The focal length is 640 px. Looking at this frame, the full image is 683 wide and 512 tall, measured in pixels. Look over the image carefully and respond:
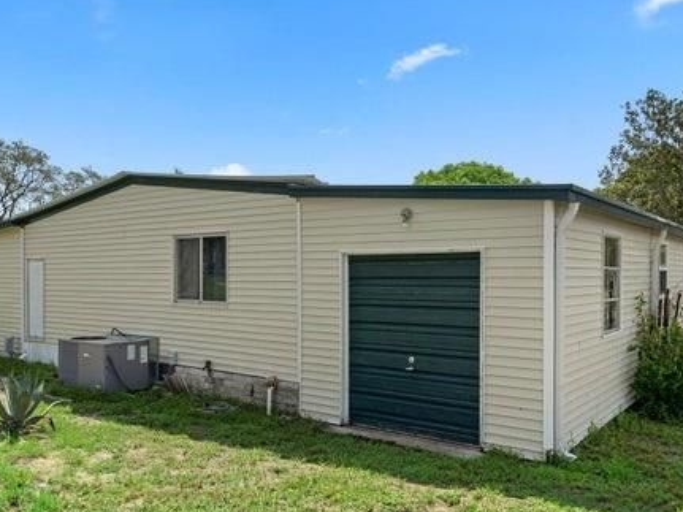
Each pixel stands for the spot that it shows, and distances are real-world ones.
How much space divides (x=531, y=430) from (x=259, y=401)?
3.86 m

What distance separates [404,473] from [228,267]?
442cm

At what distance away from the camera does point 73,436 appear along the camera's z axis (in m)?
6.95

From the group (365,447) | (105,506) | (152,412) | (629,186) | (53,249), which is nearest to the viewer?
(105,506)

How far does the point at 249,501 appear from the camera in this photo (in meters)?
5.06

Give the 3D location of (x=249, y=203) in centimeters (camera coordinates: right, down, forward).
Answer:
(-130, -73, 901)

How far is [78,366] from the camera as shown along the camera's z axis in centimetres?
1002

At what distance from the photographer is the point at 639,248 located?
9418 mm

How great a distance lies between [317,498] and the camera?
517 cm

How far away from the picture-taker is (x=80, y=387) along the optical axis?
993cm

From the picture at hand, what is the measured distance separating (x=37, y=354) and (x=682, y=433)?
36.4 ft

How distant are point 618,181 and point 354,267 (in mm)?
21275

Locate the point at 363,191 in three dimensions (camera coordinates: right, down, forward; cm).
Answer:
(25, -75, 754)

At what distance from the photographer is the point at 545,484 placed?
564 cm

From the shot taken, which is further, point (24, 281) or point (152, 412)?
point (24, 281)

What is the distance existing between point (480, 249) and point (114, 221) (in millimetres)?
6774

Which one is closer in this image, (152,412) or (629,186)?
(152,412)

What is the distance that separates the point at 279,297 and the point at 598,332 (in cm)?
395

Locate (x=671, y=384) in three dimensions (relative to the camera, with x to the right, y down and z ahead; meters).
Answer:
(4.30, 1.68, 8.58)

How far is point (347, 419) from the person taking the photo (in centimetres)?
785

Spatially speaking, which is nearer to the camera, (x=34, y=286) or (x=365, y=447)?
(x=365, y=447)

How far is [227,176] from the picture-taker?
30.0 feet

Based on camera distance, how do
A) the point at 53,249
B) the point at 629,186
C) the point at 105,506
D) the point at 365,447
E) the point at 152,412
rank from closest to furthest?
the point at 105,506
the point at 365,447
the point at 152,412
the point at 53,249
the point at 629,186
